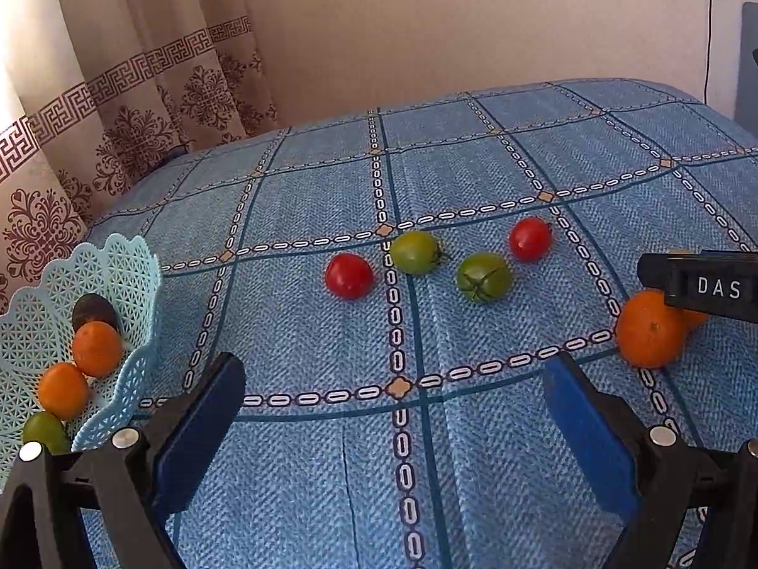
Pulling the small orange fruit @ column 652, row 330 toward the side edge of the photo it's farthest from: left or right?
Options: left | right
-> left
Going sideways from the right border of the picture to the small orange fruit @ column 652, row 330, would the path cross the green fruit @ column 484, row 276's horizontal position?
Options: no | yes
-> no
